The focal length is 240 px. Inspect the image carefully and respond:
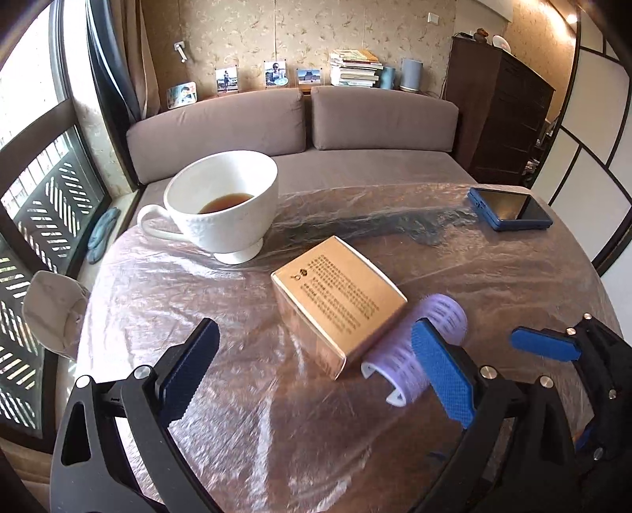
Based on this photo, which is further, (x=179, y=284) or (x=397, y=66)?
(x=397, y=66)

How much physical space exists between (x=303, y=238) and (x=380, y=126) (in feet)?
4.059

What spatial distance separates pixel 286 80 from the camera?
43.18 inches

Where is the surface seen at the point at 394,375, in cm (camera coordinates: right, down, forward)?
(4.1, 6.0, 10.9)

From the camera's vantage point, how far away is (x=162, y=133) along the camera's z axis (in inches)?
36.07

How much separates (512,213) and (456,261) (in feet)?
0.467

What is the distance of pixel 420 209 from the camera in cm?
24.4

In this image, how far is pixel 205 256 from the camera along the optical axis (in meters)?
0.201

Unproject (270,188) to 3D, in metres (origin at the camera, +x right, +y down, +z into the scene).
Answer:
(-0.028, -0.044, 0.148)

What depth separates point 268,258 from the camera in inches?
7.89

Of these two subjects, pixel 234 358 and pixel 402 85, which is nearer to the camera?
pixel 234 358

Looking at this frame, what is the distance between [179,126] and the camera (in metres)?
0.926

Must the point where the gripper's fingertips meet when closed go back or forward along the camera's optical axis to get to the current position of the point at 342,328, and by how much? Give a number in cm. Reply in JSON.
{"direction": "back", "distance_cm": 2.7}

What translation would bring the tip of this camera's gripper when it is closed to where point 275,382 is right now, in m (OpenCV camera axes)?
(-0.024, 0.044, 0.007)

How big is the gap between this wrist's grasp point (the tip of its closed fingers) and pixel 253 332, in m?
0.054

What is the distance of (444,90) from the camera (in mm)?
1254

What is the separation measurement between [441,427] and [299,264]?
0.141 meters

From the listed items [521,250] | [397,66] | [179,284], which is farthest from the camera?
[397,66]

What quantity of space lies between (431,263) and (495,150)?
1.721m

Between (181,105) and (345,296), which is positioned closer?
(345,296)

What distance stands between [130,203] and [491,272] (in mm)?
1428

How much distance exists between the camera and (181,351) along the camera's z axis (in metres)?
0.077

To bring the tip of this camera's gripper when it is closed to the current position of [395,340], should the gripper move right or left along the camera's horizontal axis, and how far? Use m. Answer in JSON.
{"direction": "right", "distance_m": 0.046}

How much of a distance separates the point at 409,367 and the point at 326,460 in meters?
0.075

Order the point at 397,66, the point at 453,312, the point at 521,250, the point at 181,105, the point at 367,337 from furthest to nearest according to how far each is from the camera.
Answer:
1. the point at 397,66
2. the point at 181,105
3. the point at 521,250
4. the point at 453,312
5. the point at 367,337

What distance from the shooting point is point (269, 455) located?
10.6 centimetres

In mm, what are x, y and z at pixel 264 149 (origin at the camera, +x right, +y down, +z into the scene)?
(-251, -550, 1132)
